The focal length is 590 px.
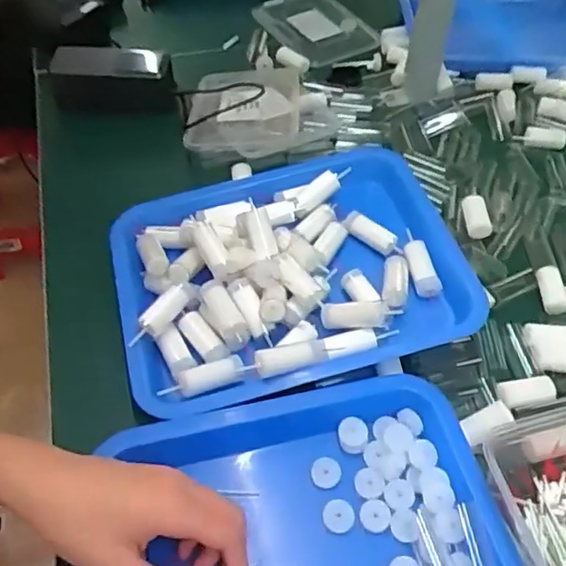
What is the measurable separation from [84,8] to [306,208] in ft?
1.35

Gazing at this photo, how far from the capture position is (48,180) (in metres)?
0.64

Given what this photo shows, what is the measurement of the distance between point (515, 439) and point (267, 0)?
677 millimetres

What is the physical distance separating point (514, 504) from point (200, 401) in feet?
0.74

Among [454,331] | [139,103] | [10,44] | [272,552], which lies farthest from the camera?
[10,44]

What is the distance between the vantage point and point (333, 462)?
0.43 m

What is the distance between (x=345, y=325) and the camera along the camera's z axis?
1.540 feet

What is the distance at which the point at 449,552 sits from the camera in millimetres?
388

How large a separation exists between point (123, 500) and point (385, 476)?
183 mm

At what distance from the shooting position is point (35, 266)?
1427 millimetres

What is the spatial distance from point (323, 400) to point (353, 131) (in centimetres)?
33.8

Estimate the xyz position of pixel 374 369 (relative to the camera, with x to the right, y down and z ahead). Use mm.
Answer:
(69, 65, 445)

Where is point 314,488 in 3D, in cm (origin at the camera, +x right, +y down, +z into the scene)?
(2.2, 14.5, 41.9)

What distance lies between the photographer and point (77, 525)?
332mm

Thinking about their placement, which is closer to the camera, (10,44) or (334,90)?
(334,90)

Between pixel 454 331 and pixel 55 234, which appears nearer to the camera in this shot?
pixel 454 331

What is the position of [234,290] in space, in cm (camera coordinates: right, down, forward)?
(-3.9, 0.6, 47.4)

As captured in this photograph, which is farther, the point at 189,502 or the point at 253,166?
the point at 253,166

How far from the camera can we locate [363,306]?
1.528 ft

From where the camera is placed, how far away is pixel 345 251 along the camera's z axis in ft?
1.74

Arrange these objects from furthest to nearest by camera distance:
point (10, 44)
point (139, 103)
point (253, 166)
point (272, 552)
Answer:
point (10, 44) → point (139, 103) → point (253, 166) → point (272, 552)

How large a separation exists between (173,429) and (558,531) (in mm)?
261

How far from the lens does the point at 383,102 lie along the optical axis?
0.70 m
